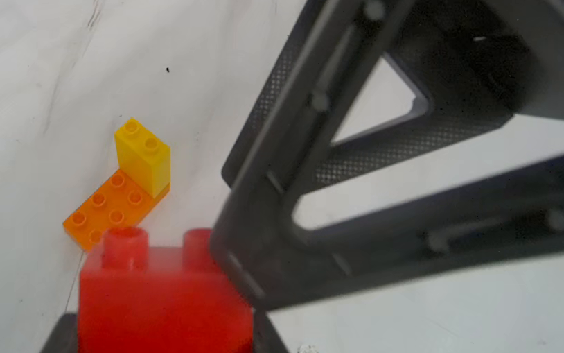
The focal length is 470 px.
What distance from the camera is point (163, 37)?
36.8 centimetres

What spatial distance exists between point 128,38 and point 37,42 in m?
0.076

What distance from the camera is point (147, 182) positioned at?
0.278 metres

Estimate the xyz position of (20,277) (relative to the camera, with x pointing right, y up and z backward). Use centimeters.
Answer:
(-15.1, -5.6, -25.8)

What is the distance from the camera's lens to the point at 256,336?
94 millimetres

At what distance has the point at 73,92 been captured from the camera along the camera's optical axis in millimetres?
323

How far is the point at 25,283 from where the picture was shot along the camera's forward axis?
0.257 m

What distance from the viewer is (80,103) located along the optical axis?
32.0 cm

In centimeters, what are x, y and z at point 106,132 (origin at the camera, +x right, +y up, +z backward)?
(-12.4, 2.8, -31.4)

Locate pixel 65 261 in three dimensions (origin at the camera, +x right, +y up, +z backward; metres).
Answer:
(-0.128, -0.048, -0.268)

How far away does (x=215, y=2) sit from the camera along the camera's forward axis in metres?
0.399

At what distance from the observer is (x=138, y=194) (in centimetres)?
28.4

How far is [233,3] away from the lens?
1.322 feet

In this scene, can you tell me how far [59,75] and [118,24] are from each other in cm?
6.9
